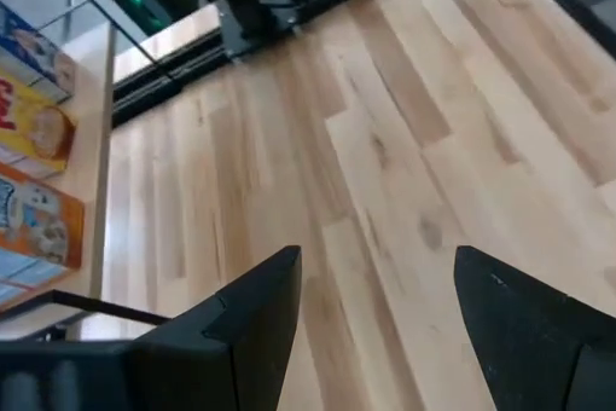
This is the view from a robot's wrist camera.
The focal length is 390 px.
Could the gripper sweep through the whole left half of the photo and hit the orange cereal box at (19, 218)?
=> yes
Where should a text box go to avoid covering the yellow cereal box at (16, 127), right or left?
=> right
